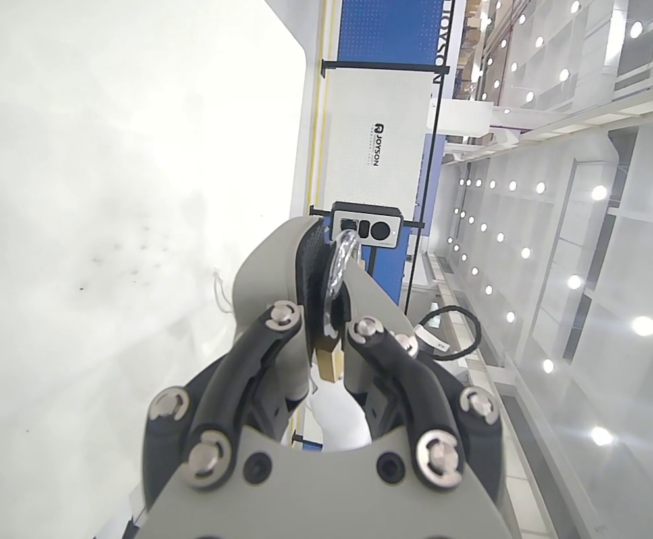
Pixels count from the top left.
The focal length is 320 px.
Question: Give me the depth of the point at column 321, row 140. (in feet) Return JSON.
Answer: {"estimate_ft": 9.8}

Question: Give me the depth of the point at column 540, row 332. (in feet) Return JSON.
Answer: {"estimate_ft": 16.9}

Question: Give me the depth of the point at column 311, row 195. (in feet) Return JSON.
Answer: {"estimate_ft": 10.5}

Question: Give me the depth of the point at column 423, row 261. (in feet) Return JSON.
Answer: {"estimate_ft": 23.9}

Question: Give me the depth of the point at column 634, row 349. (in feet) Return JSON.
Answer: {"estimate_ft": 11.5}

